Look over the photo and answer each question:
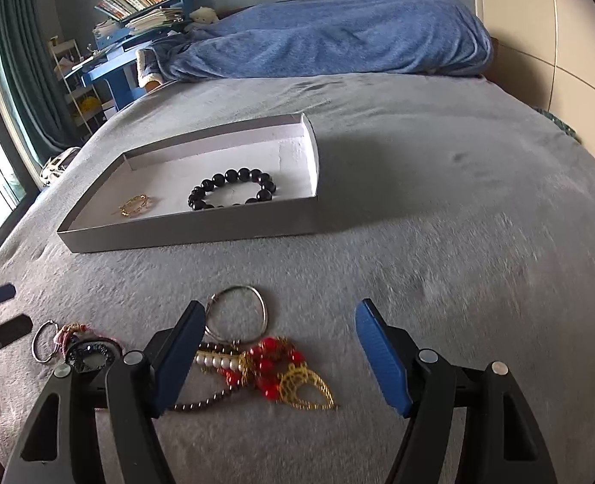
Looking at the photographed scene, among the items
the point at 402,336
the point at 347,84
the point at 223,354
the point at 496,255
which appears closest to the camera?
the point at 402,336

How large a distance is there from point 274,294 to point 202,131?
0.268 meters

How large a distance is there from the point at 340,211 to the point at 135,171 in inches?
12.91

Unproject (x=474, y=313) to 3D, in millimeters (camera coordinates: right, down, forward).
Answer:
(120, 48, 145)

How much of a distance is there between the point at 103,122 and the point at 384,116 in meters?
2.233

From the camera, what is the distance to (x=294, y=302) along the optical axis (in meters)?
0.172

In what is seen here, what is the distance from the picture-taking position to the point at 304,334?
0.507 feet

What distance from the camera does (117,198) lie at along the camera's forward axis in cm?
30.1

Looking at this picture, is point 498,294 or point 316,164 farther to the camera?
point 316,164

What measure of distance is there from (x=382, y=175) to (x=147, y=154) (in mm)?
333

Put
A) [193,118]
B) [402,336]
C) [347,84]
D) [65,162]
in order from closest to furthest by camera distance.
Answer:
[402,336], [193,118], [347,84], [65,162]

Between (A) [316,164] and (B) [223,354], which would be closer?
(B) [223,354]

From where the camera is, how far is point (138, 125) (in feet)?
1.795

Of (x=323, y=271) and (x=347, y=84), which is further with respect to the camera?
(x=347, y=84)

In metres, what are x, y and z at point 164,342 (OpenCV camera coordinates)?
(-0.045, 0.035, 0.077)

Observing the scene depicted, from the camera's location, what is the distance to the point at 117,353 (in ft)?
0.480

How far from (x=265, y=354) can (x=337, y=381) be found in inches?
1.72

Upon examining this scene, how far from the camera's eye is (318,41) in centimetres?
71.1

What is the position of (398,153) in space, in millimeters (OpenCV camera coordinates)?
(126, -108, 297)

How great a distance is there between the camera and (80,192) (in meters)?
0.345

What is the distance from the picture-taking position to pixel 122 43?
0.895 metres

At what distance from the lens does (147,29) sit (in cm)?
81.9

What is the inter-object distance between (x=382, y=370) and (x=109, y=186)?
39.3 cm
